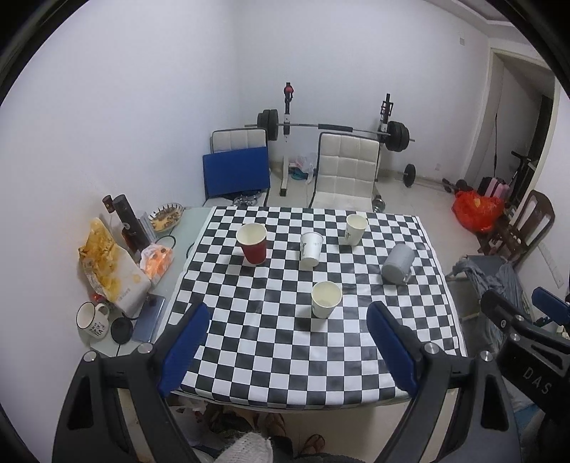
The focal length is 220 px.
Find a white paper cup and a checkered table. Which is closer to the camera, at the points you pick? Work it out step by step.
White paper cup: pixel (310, 249), depth ≈ 65.7 cm
Checkered table: pixel (285, 356), depth ≈ 48.9 cm
Depths: 48.9 < 65.7
Closer: checkered table
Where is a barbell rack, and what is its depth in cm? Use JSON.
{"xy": [331, 128], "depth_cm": 188.9}
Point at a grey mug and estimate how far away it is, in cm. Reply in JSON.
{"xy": [398, 264], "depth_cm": 58.7}
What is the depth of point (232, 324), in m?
0.546
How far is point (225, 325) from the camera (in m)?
0.543
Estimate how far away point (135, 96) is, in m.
0.574
